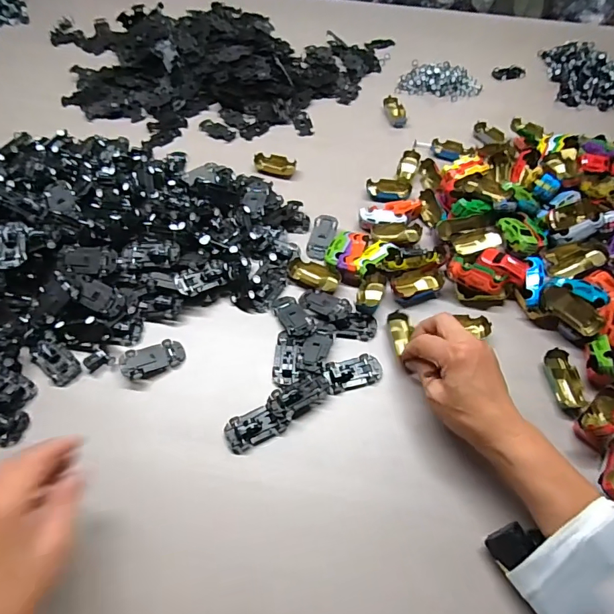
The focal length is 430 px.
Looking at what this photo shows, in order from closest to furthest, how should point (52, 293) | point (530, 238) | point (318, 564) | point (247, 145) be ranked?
point (318, 564)
point (52, 293)
point (530, 238)
point (247, 145)

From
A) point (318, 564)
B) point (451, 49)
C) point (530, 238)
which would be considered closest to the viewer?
point (318, 564)

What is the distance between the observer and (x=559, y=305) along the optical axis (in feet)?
1.576

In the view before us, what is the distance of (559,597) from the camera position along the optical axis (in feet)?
1.033

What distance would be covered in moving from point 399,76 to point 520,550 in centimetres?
76.3

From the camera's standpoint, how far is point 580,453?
1.387 feet

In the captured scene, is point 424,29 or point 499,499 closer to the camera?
point 499,499

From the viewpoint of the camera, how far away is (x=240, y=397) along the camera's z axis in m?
0.435

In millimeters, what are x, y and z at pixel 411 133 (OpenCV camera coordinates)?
(171, -285, 699)

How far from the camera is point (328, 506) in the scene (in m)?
0.379

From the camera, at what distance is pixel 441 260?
53.1 centimetres

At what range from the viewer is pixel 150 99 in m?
0.718

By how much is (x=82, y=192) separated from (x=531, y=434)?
0.556m

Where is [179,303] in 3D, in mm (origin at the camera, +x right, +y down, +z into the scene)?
(-147, -4, 490)

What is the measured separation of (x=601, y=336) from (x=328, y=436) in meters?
0.313

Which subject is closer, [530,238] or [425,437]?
[425,437]

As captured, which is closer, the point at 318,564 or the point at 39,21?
the point at 318,564

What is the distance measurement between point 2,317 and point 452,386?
1.560ft

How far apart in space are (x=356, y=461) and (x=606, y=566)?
0.640ft

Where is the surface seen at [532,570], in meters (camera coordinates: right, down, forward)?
(0.173, 0.202, 0.327)

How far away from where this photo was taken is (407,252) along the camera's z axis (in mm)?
511

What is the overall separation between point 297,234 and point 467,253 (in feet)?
0.725

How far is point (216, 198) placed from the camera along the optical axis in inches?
22.50
